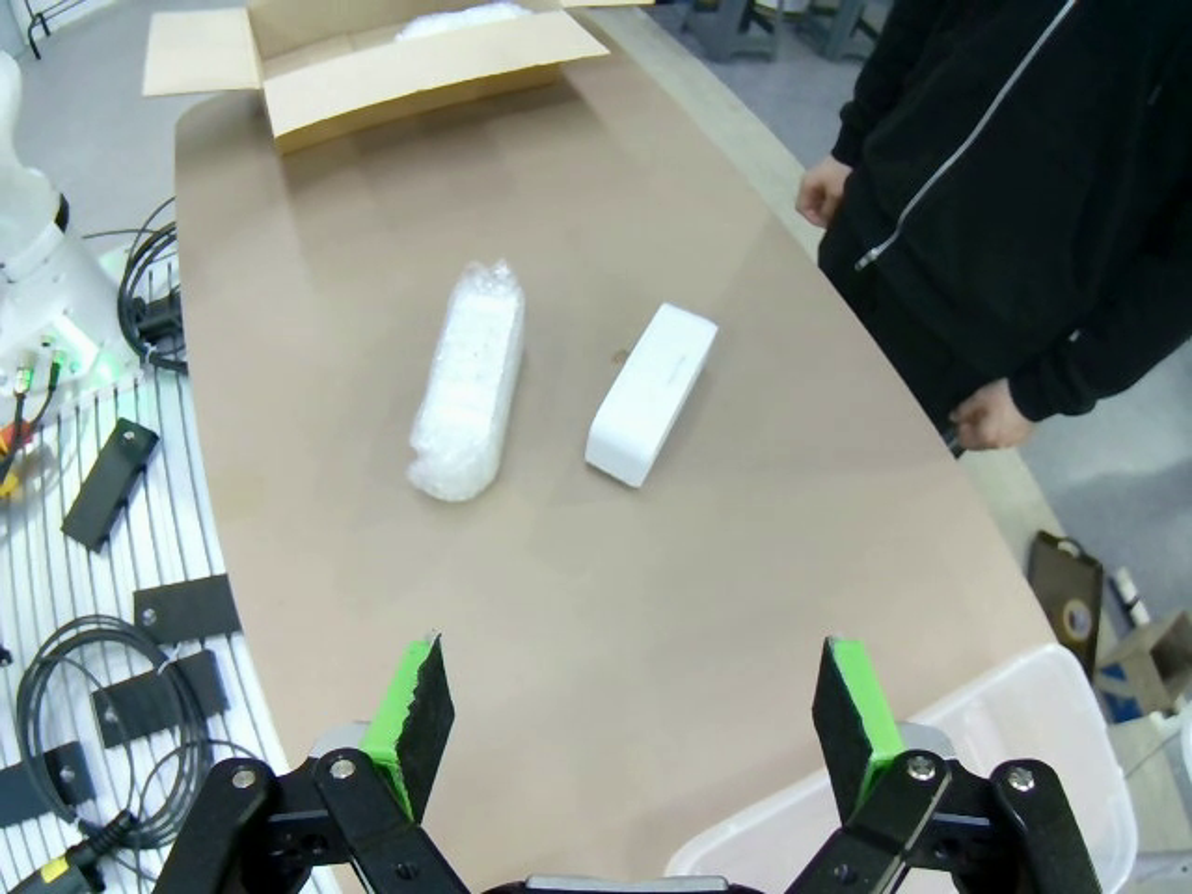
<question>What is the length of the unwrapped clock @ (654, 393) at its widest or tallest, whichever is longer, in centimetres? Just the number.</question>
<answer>13.8</answer>
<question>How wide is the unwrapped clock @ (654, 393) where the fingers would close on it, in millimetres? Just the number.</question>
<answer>50</answer>
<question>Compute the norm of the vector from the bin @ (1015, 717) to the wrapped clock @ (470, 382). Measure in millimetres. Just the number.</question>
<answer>476</answer>
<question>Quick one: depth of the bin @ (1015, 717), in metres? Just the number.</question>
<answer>0.420</answer>
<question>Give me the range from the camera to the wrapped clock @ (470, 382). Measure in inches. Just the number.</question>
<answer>17.9</answer>
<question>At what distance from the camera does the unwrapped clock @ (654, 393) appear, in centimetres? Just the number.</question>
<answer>47.1</answer>
